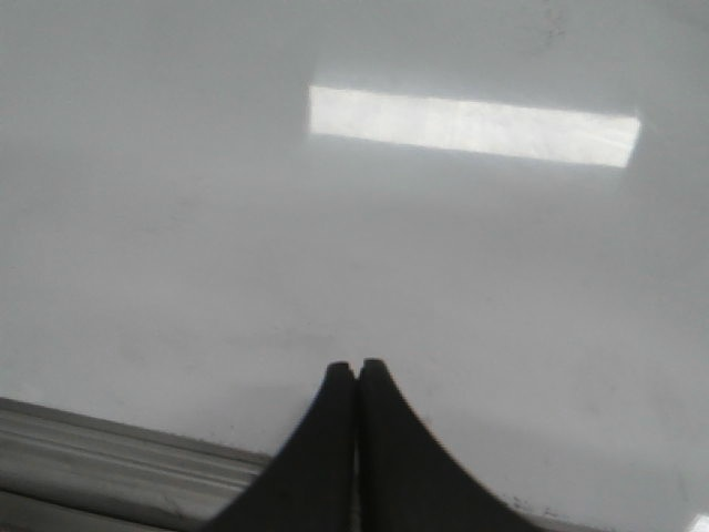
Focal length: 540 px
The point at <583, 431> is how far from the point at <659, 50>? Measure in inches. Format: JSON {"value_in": 4.6}
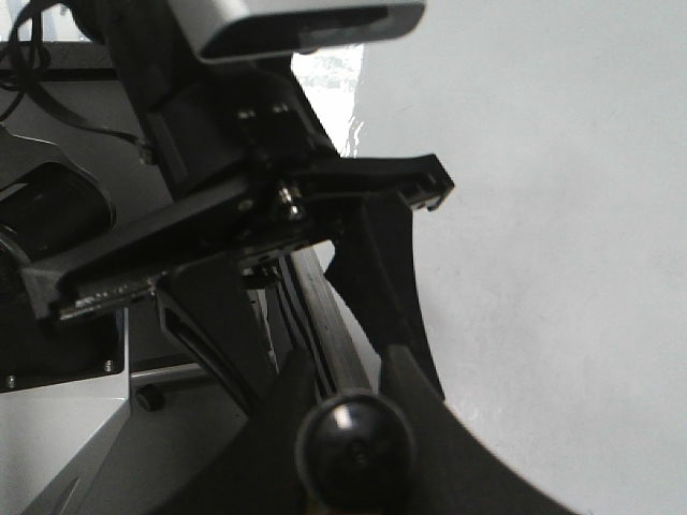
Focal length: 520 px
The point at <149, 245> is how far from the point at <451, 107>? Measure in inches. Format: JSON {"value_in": 11.0}
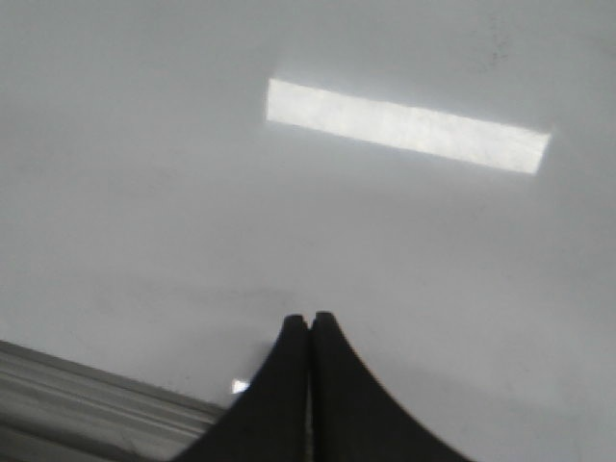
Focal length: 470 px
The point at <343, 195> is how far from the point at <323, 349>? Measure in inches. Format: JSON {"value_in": 3.0}
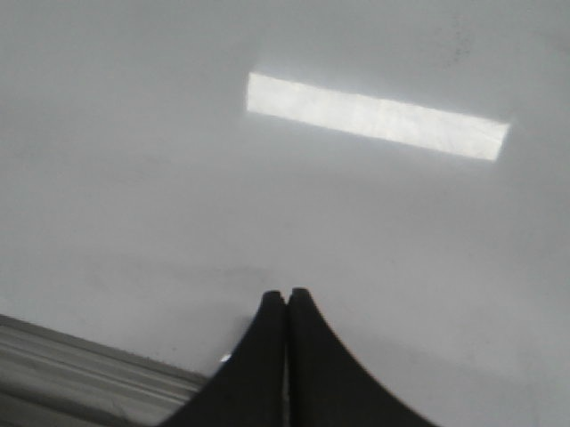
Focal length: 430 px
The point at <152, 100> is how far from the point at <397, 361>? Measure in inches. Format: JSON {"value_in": 5.1}
